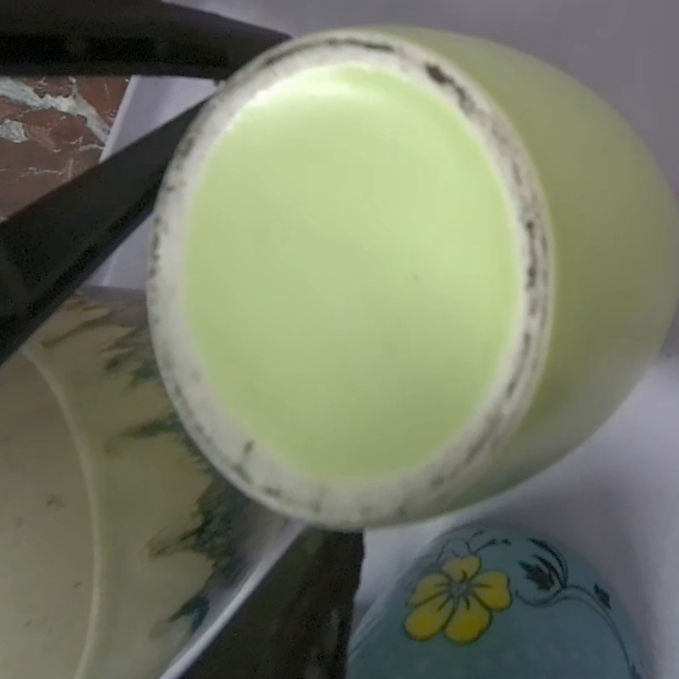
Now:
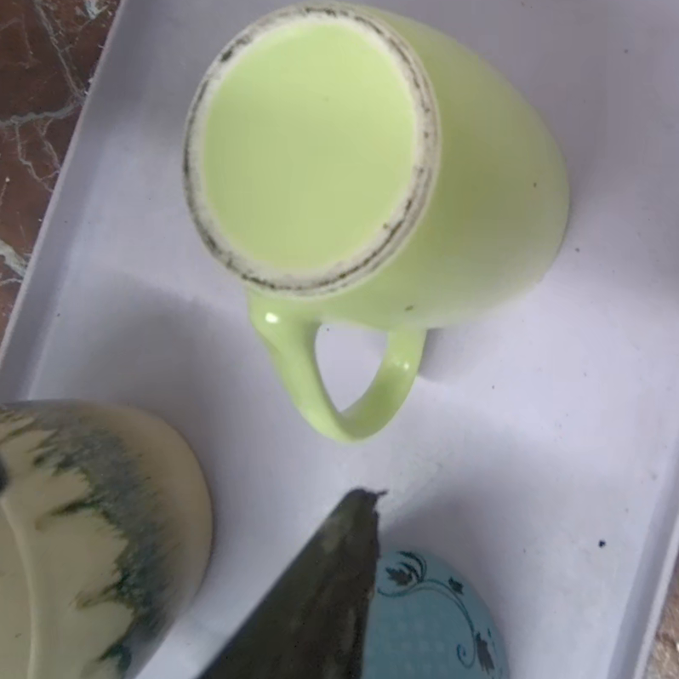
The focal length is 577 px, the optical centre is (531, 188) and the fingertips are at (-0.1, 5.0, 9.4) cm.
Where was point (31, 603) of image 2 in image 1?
[95, 544]
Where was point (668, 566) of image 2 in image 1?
out of view
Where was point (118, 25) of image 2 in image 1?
out of view
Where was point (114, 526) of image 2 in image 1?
[197, 457]
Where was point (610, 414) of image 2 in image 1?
out of view
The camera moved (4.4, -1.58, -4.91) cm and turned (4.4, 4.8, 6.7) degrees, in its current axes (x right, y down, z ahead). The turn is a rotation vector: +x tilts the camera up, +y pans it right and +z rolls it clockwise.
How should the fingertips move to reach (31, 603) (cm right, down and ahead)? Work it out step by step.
Match in image 1: (95, 544)
Lens distortion: small, but non-square pixels can throw off triangulation
Depth by eye ≈ 15.4 cm
Right of the camera ≈ -13.4 cm
Down from the camera ≈ 10.4 cm
From the fingertips = (right, down, depth) - fingertips = (-13.4, 10.4, 15.4) - (-0.1, 5.0, 9.4) = (-13.3, 5.4, 6.0) cm
Between the fingers? no
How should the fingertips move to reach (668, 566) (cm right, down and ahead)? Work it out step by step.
Match in image 1: out of view, so can't triangulate
Depth by eye ≈ 17.8 cm
Right of the camera ≈ 4.3 cm
Down from the camera ≈ 10.9 cm
From the fingertips = (right, down, depth) - fingertips = (4.3, 10.9, 17.8) - (-0.1, 5.0, 9.4) = (4.4, 5.9, 8.4) cm
Between the fingers? no
